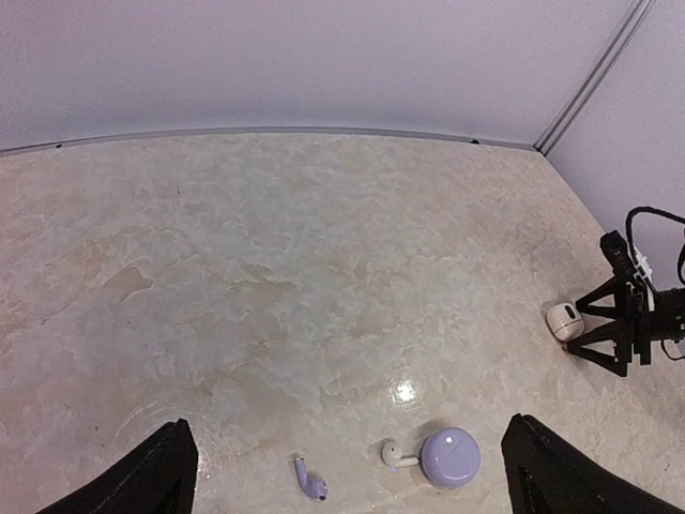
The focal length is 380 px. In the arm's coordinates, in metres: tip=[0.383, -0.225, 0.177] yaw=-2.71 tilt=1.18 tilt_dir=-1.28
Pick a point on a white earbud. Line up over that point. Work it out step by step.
White earbud: at (391, 454)
Spot straight below the gripper: (267, 491)
Error right in the image ≈ 0.089 m
Error up in the image ≈ 0.031 m
Image right, in the arm's axes = (cos(yaw), sin(yaw)) = (cos(-2.71), sin(-2.71)) = (-0.908, -0.418)
Image up, in the arm's axes = (-sin(yaw), cos(yaw)) = (0.418, -0.908)
Move = error right · image right + error up · image up = 0.089 · (-0.908, -0.418) + 0.031 · (0.418, -0.908) = (-0.068, -0.065) m
Goal = tip + move = (0.383, -0.225) + (-0.068, -0.065) = (0.315, -0.290) m
Length of the move = √((-0.068)² + (-0.065)²) = 0.094 m
Lined up before moving (within 0.02 m)? 0.094 ≥ 0.02, so no
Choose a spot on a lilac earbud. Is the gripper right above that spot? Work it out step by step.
Lilac earbud: at (313, 486)
Spot straight below the gripper: (267, 491)
Error right in the image ≈ 0.028 m
Error up in the image ≈ 0.004 m
Image right, in the arm's axes = (cos(yaw), sin(yaw)) = (cos(-2.71), sin(-2.71)) = (-0.908, -0.418)
Image up, in the arm's axes = (-sin(yaw), cos(yaw)) = (0.418, -0.908)
Move = error right · image right + error up · image up = 0.028 · (-0.908, -0.418) + 0.004 · (0.418, -0.908) = (-0.024, -0.015) m
Goal = tip + move = (0.383, -0.225) + (-0.024, -0.015) = (0.359, -0.240) m
Length of the move = √((-0.024)² + (-0.015)²) = 0.028 m
Lined up (within 0.02 m)? 0.028 ≥ 0.02, so no
